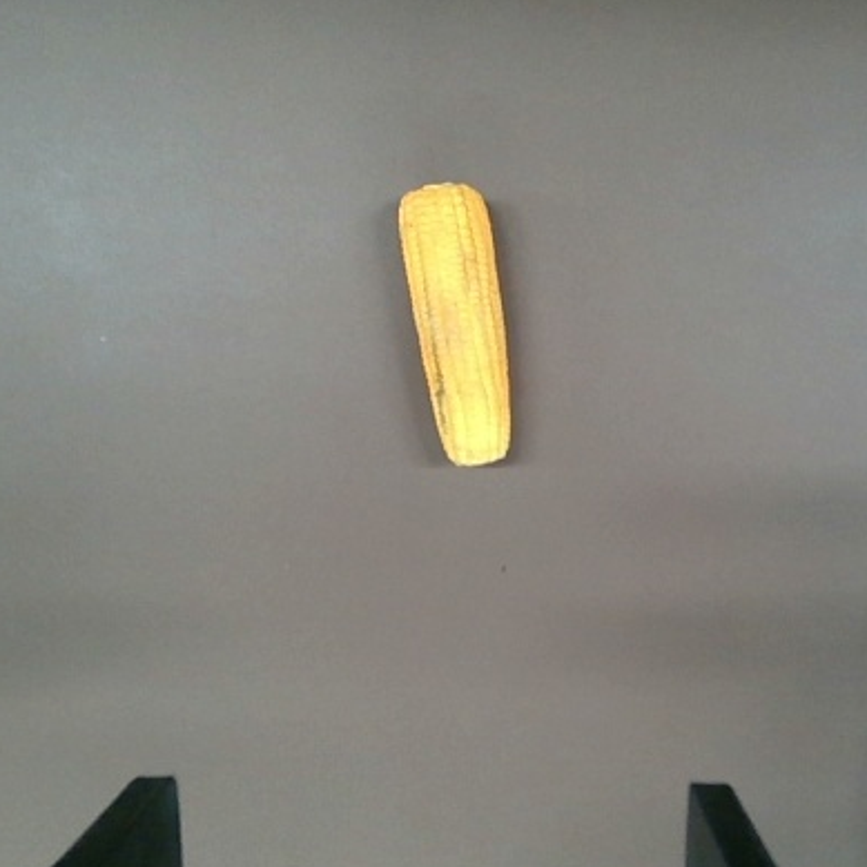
how far the corn at (444, 230) from gripper fingers
Use m. 0.353 m.
